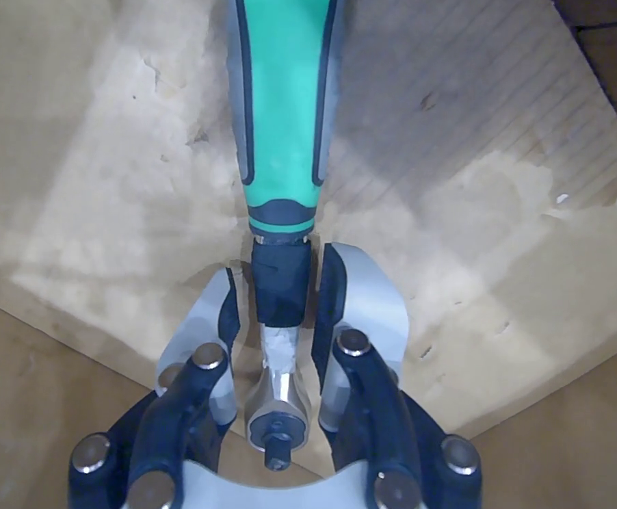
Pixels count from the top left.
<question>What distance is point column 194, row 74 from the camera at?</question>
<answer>10.0cm.</answer>
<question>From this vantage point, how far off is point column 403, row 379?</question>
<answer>16.6cm.</answer>
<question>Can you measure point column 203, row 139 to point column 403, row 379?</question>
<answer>14.2cm.</answer>
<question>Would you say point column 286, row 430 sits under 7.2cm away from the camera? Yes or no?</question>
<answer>No.</answer>
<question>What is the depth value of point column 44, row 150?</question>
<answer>10.8cm.</answer>
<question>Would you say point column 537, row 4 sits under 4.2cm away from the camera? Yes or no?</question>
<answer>No.</answer>
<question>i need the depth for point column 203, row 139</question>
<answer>11.0cm.</answer>
